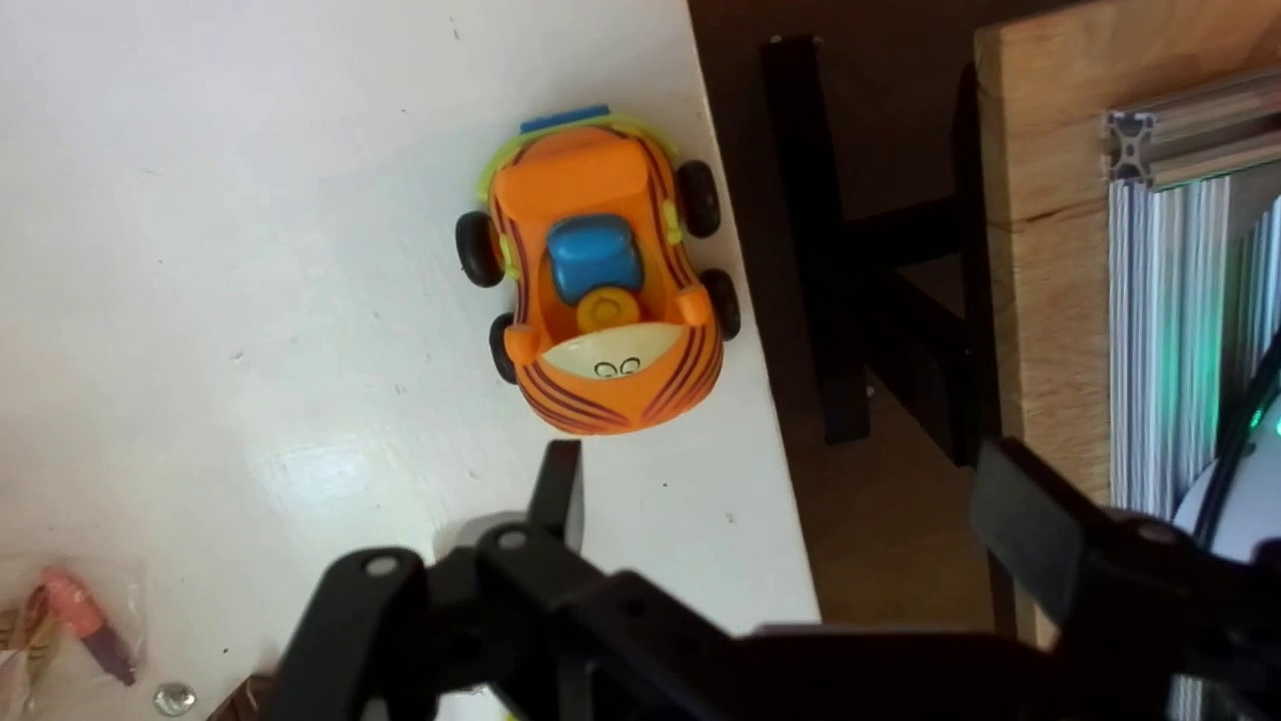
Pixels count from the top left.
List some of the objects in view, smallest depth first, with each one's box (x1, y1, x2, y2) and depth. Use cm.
1. orange toy car: [455, 106, 741, 435], 24.0 cm
2. red crayon: [42, 567, 135, 686], 32.8 cm
3. clear plastic bag: [0, 556, 145, 721], 33.5 cm
4. wooden tabletop: [976, 0, 1281, 504], 35.2 cm
5. black metal stand: [762, 36, 1001, 465], 58.4 cm

